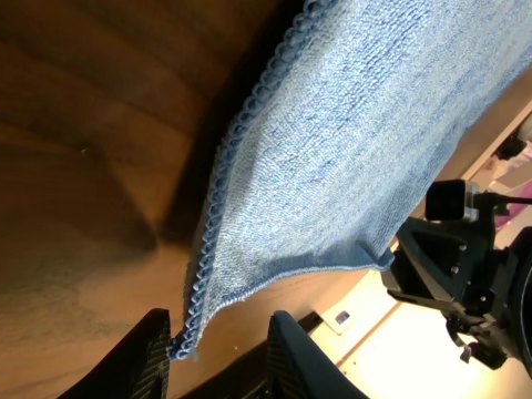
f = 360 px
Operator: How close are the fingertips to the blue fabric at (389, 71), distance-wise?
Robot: 10.0cm away.
